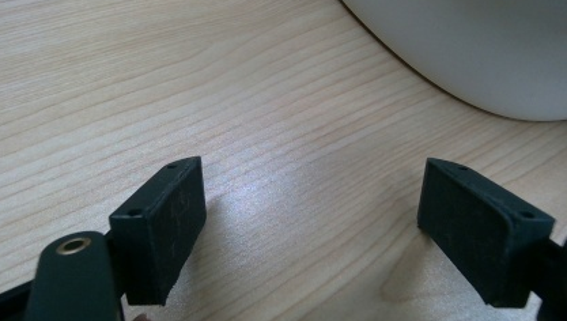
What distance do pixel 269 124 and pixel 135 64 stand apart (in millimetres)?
73

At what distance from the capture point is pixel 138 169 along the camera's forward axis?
4.41 inches

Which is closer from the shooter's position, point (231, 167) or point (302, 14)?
point (231, 167)

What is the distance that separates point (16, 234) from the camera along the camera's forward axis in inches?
3.92

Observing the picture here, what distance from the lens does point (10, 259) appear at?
9.6cm

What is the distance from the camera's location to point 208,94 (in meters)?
0.13

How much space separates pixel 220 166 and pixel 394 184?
0.07 m

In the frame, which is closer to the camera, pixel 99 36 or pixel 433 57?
pixel 433 57

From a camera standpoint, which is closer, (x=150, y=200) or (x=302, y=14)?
(x=150, y=200)

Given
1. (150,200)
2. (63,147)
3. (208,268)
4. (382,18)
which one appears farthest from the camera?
(382,18)

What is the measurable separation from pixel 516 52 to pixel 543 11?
1.6 cm

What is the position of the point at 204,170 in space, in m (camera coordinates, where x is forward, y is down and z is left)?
(0.112, 0.004, 0.030)

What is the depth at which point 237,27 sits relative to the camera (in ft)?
0.50

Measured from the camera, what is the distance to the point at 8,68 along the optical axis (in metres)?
0.14

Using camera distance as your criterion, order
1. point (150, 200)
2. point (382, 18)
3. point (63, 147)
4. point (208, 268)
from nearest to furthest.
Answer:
1. point (150, 200)
2. point (208, 268)
3. point (63, 147)
4. point (382, 18)

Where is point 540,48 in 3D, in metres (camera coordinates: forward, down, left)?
(0.093, -0.036, -0.082)

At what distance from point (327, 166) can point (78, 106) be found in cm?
10.9

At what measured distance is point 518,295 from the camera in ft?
0.21

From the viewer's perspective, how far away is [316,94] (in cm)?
13.0

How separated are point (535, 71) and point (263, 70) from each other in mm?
103

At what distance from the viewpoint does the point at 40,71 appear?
0.14 m

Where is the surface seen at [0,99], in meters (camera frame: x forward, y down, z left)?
(0.127, -0.026, 0.123)
